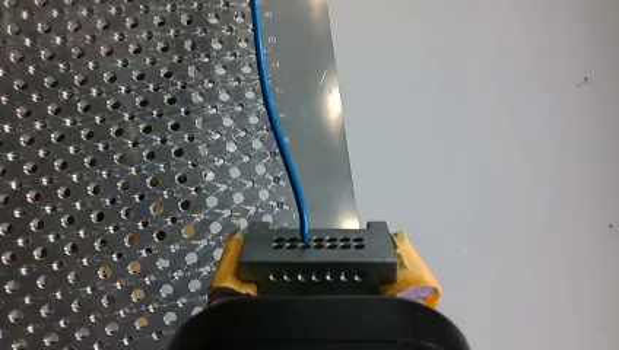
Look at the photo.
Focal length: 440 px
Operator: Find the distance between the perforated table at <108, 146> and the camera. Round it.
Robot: From the viewpoint of this photo, the perforated table at <108, 146> is 32 centimetres away.
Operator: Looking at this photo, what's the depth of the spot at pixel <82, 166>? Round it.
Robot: From the lens, the spot at pixel <82, 166> is about 32 centimetres away.
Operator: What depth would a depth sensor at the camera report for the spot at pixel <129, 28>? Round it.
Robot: The distance from the camera to the spot at pixel <129, 28> comes out to 33 centimetres.
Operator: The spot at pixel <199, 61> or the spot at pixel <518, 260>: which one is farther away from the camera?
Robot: Between the spot at pixel <199, 61> and the spot at pixel <518, 260>, the object deeper in the scene is the spot at pixel <518, 260>.
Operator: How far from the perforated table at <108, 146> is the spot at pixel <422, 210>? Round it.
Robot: The straight-line distance between the spot at pixel <422, 210> and the perforated table at <108, 146> is 66 centimetres.
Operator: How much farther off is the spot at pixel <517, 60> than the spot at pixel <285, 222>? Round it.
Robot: Along the viewing axis, the spot at pixel <517, 60> lies beyond the spot at pixel <285, 222> by 71 centimetres.
